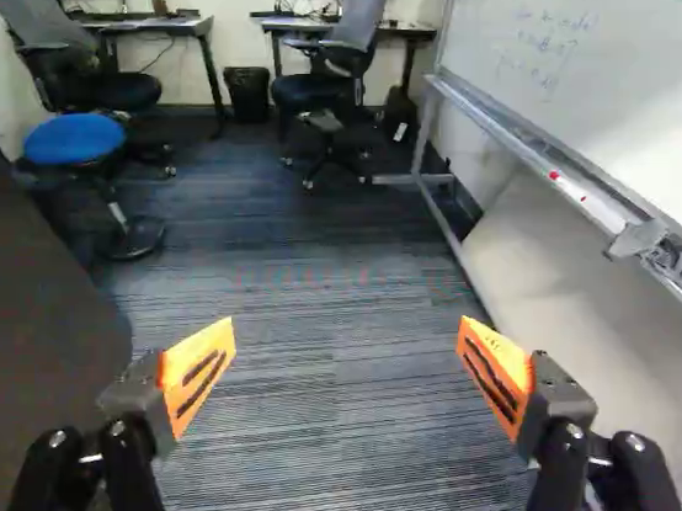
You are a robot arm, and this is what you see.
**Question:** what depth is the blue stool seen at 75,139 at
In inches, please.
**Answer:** Approx. 41.1 inches

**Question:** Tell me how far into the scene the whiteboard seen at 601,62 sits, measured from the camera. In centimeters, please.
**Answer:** Approx. 65.4 centimeters

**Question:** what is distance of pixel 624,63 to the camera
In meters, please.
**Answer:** Approx. 0.603 meters

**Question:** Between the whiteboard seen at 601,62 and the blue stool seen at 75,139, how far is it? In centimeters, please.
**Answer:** Approx. 159.8 centimeters

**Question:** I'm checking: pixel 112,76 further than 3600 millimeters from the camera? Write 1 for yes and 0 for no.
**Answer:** 0

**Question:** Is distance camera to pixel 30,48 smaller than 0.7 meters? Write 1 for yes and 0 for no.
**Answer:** 0

